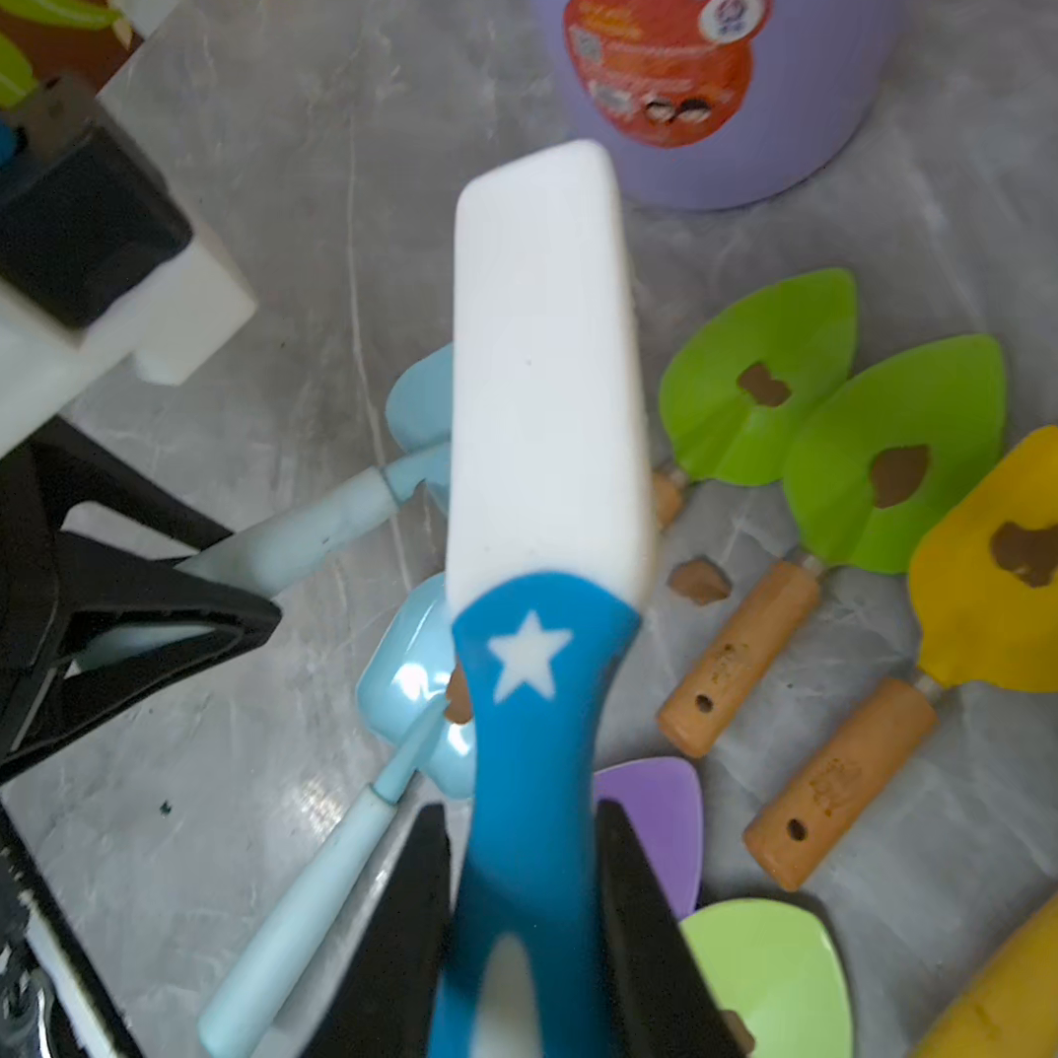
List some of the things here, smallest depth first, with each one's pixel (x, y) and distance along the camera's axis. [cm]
1. light blue toy shovel: [552, 536], 9.8 cm
2. green toy shovel: [774, 970], 23.5 cm
3. light blue toy shovel: [249, 998], 25.9 cm
4. green toy shovel: [881, 461], 28.1 cm
5. light blue toy shovel: [413, 664], 29.8 cm
6. green toy shovel: [733, 402], 30.6 cm

